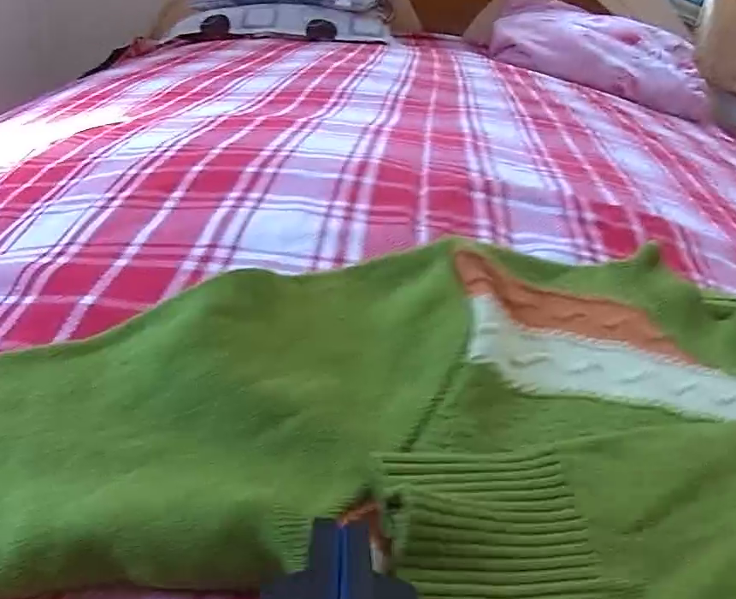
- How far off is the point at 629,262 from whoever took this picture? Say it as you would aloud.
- twenty-nine centimetres
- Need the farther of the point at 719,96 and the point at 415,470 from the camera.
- the point at 719,96
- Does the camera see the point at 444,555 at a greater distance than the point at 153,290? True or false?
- false
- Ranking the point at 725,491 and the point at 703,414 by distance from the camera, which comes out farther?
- the point at 703,414
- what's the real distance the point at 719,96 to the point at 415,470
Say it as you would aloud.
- one hundred ninety centimetres
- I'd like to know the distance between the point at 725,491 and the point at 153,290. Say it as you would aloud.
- twenty-seven centimetres
